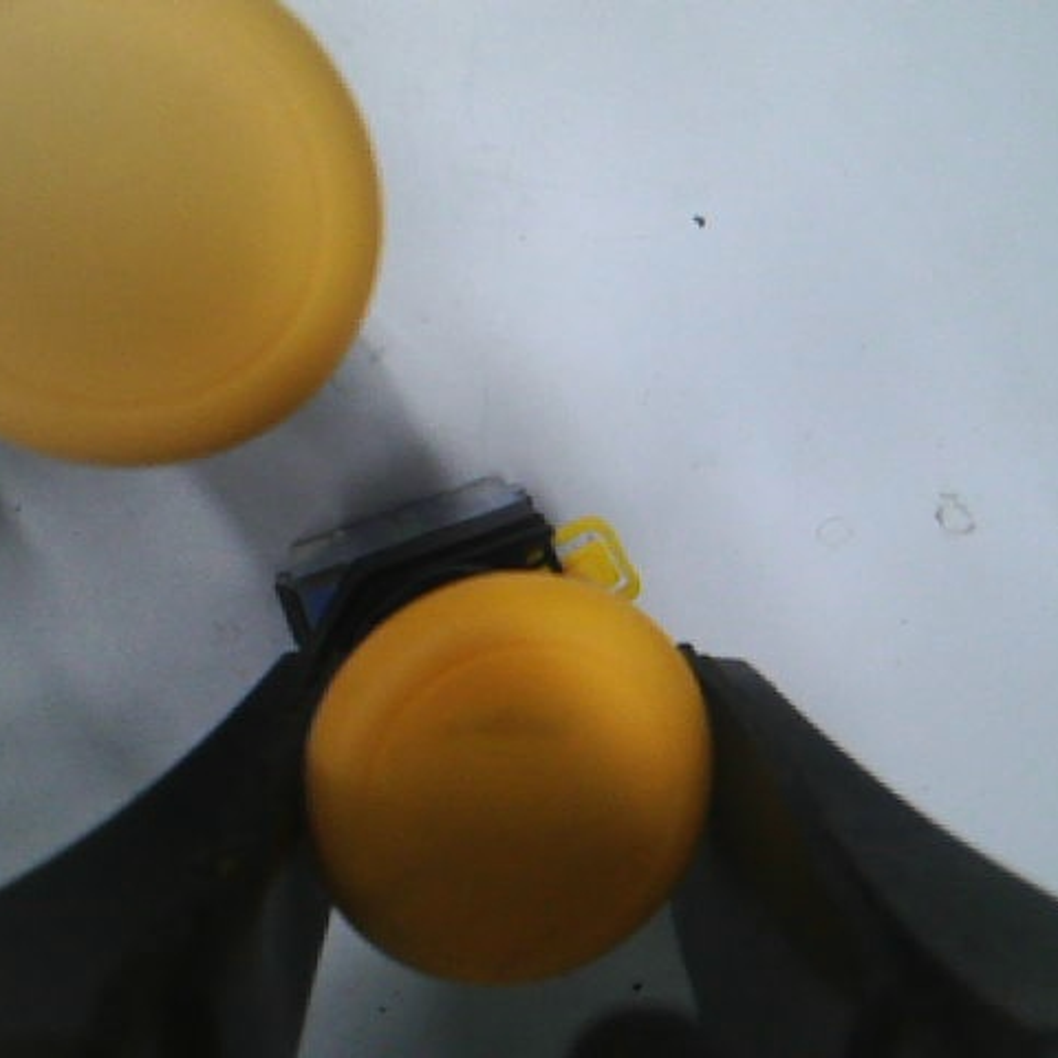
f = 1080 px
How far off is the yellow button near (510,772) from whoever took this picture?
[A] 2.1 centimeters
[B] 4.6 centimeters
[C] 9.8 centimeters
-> C
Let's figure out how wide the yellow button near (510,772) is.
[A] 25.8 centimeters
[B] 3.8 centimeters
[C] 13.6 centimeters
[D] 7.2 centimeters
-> B
